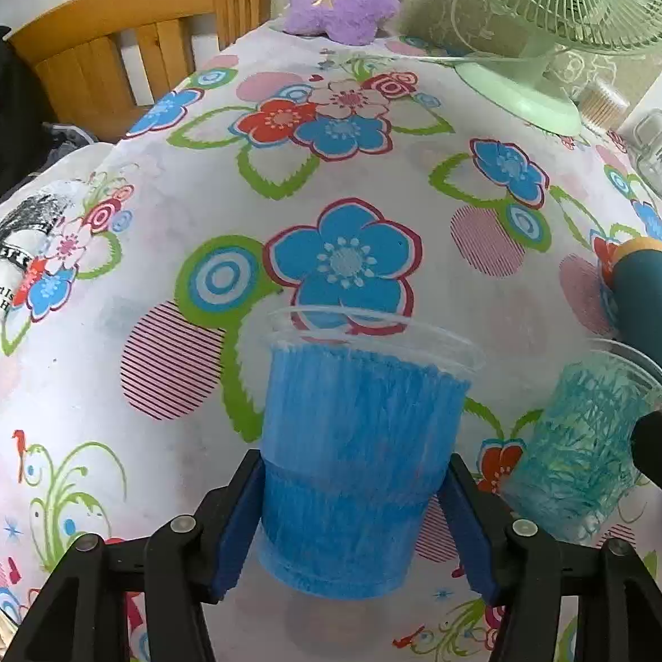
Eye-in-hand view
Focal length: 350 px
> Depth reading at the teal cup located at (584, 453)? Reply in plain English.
The teal cup located at (584, 453) lies at roughly 4.5 inches from the camera.
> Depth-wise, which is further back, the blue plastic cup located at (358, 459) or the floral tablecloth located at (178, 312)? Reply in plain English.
Between the floral tablecloth located at (178, 312) and the blue plastic cup located at (358, 459), the one that lies farther from the camera is the floral tablecloth.
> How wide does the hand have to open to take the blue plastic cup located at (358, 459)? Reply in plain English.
The width of the blue plastic cup located at (358, 459) is 2.2 inches.
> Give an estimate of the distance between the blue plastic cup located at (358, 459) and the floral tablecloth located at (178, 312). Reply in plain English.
The distance separating the blue plastic cup located at (358, 459) and the floral tablecloth located at (178, 312) is roughly 5.1 inches.
